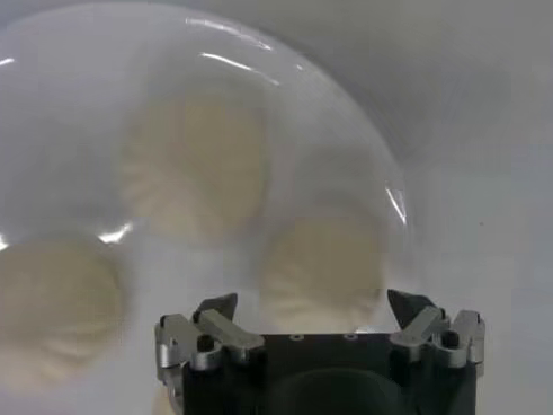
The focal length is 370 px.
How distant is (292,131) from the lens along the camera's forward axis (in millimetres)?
226

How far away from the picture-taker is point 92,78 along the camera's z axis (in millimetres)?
204

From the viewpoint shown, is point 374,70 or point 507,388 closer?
point 374,70

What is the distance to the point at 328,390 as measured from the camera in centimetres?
12.7

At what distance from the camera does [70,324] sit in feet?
0.732

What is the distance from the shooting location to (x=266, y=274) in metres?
0.240

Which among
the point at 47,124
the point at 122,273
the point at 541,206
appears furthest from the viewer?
the point at 541,206

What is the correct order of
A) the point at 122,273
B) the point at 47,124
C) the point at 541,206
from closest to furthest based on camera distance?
1. the point at 47,124
2. the point at 122,273
3. the point at 541,206

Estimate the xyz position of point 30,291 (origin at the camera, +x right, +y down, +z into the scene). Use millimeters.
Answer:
(-141, 48, 219)

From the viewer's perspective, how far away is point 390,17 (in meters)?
0.241

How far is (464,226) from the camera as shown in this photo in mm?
268

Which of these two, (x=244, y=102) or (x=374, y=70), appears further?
(x=374, y=70)

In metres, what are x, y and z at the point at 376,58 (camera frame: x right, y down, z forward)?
(0.067, -0.099, 0.243)

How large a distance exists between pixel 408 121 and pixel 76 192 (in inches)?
8.45

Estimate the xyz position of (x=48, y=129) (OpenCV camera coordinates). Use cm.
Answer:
(-12.4, -4.3, 20.9)

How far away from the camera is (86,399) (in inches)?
9.36

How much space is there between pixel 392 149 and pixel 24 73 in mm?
217

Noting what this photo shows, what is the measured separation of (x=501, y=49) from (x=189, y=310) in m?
0.281

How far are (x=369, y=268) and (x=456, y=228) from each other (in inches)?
3.20

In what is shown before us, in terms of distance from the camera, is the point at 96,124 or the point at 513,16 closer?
the point at 96,124

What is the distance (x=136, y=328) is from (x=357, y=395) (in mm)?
163

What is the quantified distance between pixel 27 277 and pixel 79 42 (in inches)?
5.26

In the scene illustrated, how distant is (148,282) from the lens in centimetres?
23.5
